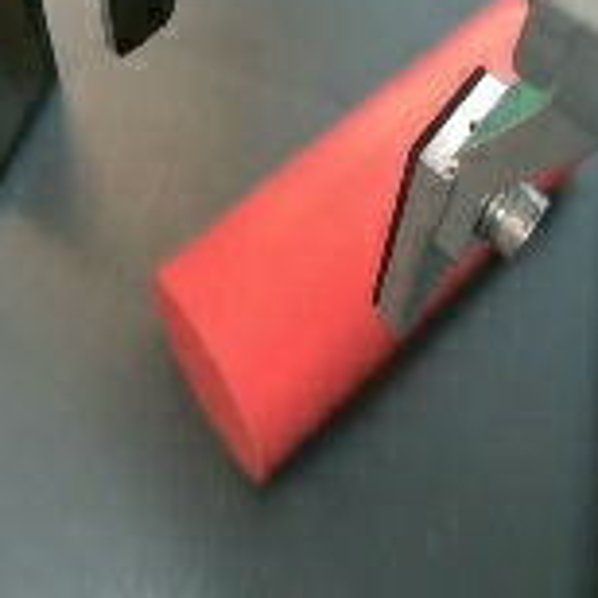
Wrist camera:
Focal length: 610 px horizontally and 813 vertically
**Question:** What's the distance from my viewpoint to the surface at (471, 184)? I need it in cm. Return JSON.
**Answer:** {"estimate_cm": 11.5}

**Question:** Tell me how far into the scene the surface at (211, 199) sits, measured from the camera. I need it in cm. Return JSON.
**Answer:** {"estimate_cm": 21.2}

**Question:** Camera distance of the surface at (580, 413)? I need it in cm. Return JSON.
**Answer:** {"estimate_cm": 19.5}

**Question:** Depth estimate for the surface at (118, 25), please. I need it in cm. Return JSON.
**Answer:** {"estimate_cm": 16.4}

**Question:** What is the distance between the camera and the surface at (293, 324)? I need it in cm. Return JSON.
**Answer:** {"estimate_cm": 15.6}

